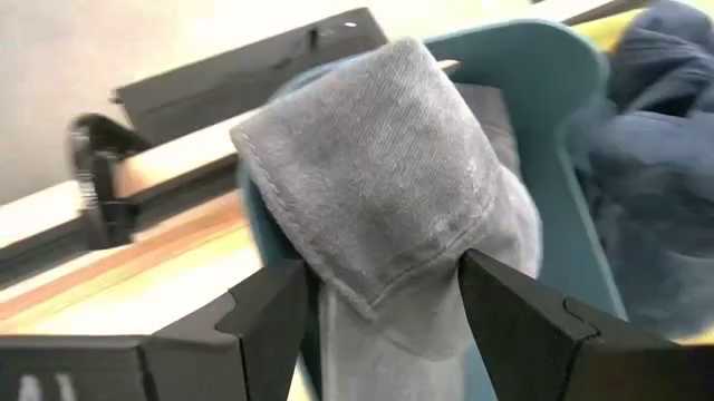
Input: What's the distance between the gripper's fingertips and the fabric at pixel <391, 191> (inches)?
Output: 0.9 in
